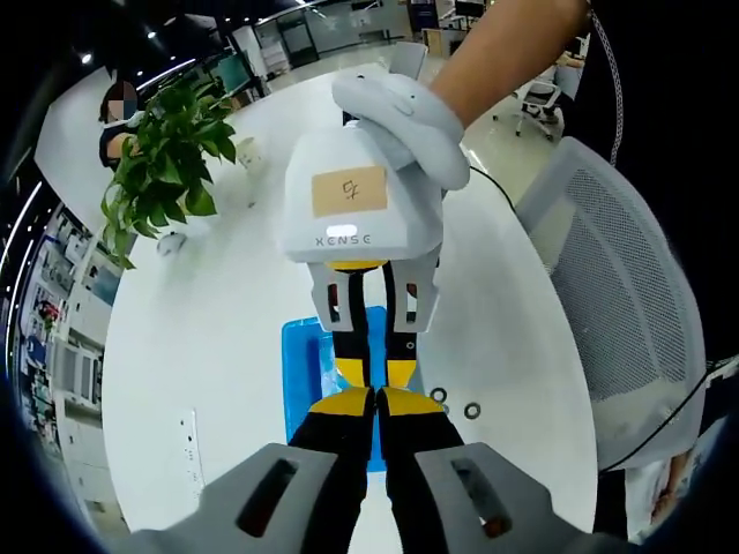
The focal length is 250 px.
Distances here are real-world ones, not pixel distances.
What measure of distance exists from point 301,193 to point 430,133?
0.047 m

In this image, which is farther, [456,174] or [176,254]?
[176,254]

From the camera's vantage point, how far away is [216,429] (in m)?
0.256

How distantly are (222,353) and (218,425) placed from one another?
11.7 centimetres

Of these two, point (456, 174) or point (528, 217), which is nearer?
point (456, 174)

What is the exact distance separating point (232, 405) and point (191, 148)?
0.449 m

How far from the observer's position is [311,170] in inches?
3.03

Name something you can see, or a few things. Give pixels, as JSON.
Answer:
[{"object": "mesh chair", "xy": [622, 289]}]

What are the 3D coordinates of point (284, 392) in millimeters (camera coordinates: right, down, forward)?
(-94, 121, 223)

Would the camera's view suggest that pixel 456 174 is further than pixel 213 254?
No

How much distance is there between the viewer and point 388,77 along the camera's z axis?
2.47 inches

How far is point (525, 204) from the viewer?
0.318m

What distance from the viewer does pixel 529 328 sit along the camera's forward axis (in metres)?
0.253

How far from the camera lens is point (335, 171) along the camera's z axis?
75 mm

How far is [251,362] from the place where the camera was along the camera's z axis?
0.303 meters

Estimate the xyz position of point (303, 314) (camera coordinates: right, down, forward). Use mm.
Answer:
(-98, 51, 324)

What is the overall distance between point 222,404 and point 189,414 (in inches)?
3.57

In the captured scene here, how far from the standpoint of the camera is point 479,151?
1507 mm
